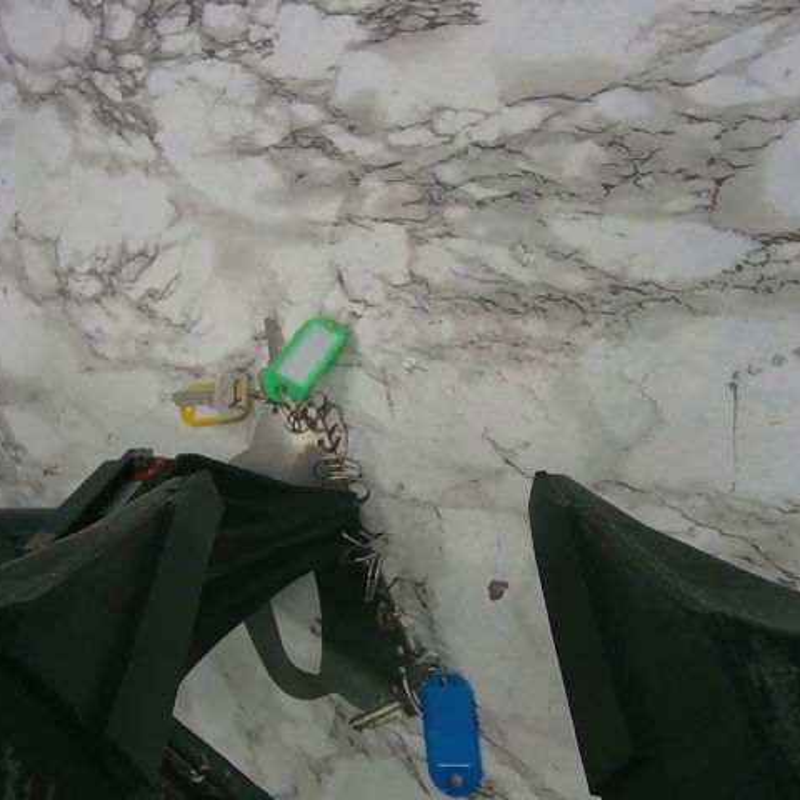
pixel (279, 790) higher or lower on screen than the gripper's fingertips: lower
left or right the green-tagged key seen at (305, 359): left
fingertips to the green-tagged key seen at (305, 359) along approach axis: 5.1 inches
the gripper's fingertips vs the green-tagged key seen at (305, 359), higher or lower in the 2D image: lower
